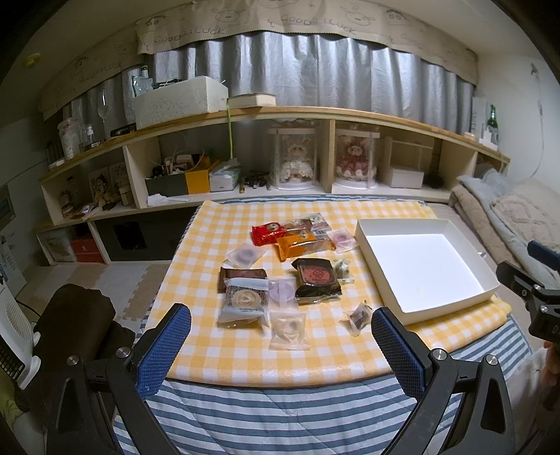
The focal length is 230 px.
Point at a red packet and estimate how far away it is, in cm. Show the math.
Location: (263, 234)
Opposite edges: (252, 237), (286, 230)
Apparent size = √((286 − 252)² + (237 − 230)²) = 35 px
Actual size ≈ 8.2 cm
Distance = focal length × actual size ÷ apparent size = 230 × 8.2 ÷ 35 = 53.9 cm
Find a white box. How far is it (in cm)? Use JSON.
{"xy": [197, 95], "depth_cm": 52.3}
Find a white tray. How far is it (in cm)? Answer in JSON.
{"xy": [428, 272], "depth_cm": 44.3}
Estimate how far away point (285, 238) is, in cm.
51.0
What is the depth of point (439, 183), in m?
0.85
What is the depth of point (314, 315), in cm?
37.8
